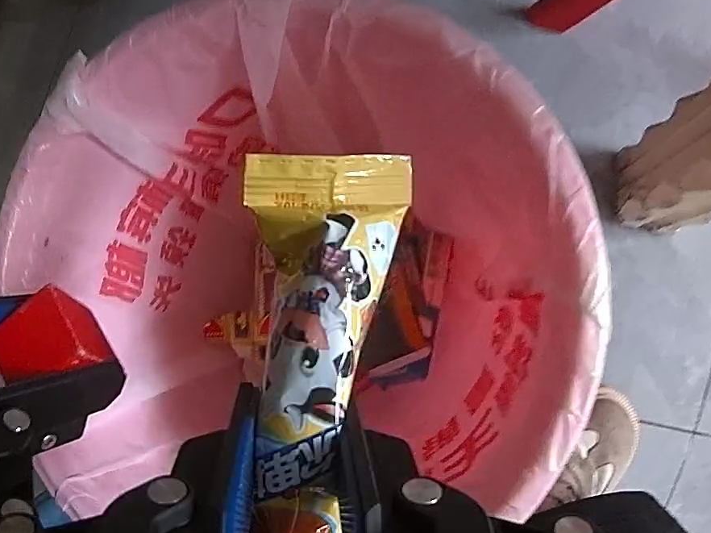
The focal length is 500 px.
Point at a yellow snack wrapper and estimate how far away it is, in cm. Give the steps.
Location: (329, 214)
Edge pixels: (327, 156), (327, 471)
Size in pixels = 471 - 156 = 315 px
True size: about 7.0 cm
Distance from the camera = focal length * true size / size in pixels = 500 * 7.0 / 315 = 11.1 cm
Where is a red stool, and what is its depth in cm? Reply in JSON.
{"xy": [557, 3], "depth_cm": 35.7}
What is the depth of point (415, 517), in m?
0.071
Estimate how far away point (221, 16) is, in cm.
18.4
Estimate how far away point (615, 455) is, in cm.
31.1
